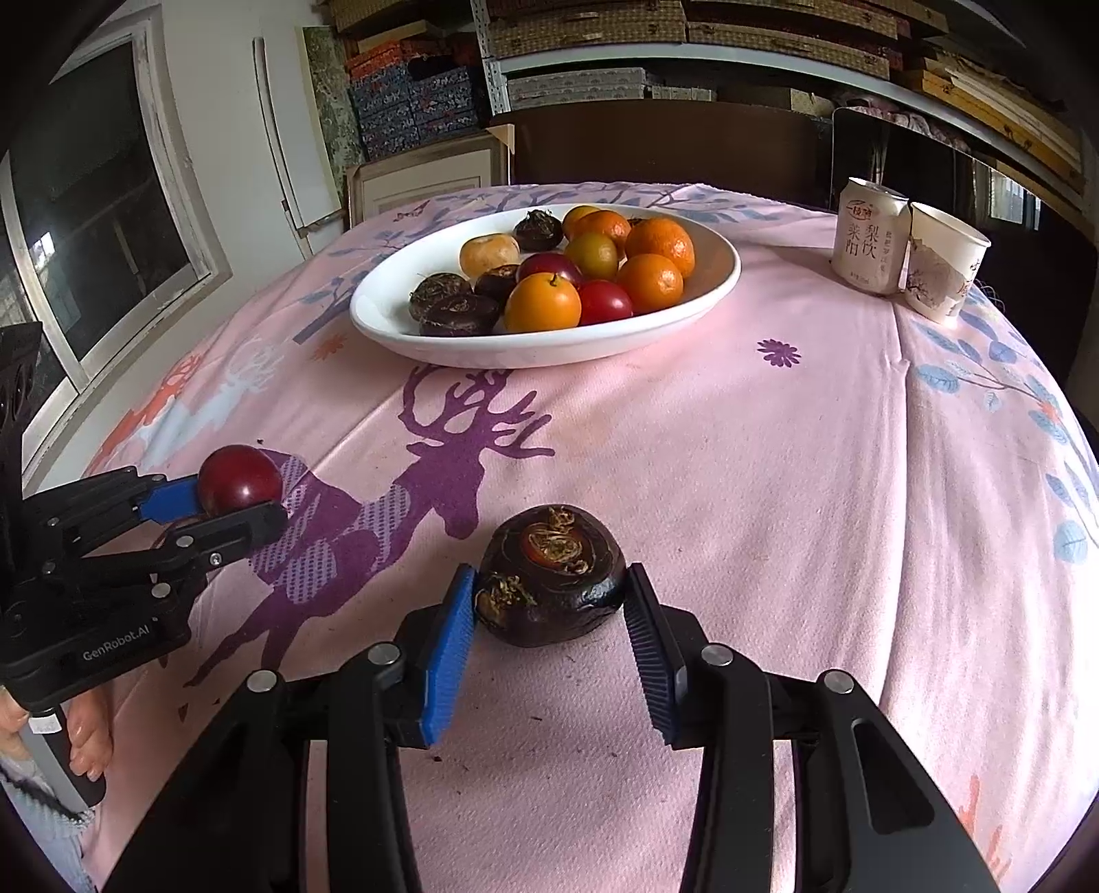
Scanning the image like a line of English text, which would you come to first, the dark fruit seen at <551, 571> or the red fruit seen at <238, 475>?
the red fruit

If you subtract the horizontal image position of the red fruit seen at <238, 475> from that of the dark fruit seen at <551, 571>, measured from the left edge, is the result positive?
yes

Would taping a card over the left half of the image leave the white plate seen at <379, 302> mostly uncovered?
no

